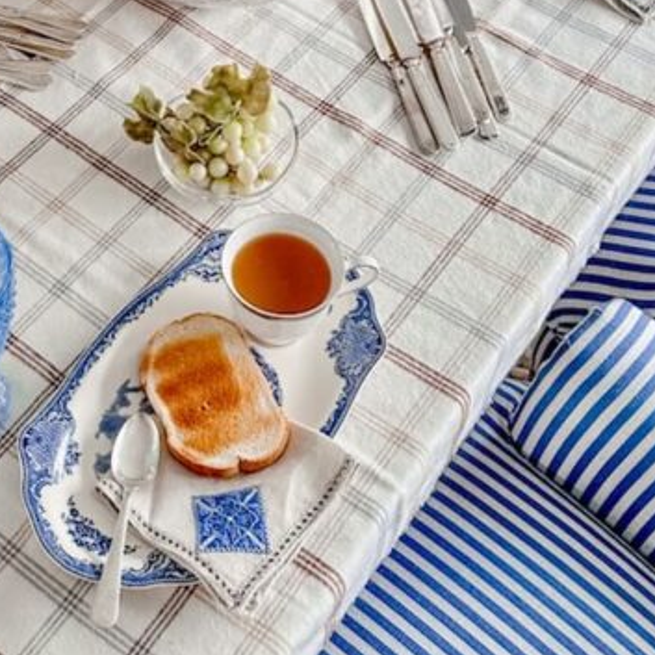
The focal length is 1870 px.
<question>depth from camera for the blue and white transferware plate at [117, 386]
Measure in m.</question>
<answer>1.20</answer>
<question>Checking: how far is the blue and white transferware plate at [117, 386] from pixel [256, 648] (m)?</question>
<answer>0.19</answer>
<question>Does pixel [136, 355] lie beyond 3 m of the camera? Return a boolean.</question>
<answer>false</answer>
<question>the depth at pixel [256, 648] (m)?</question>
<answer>1.10</answer>
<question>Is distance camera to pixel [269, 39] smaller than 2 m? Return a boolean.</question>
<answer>true</answer>
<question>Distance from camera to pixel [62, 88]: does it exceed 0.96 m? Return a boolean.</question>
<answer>true</answer>
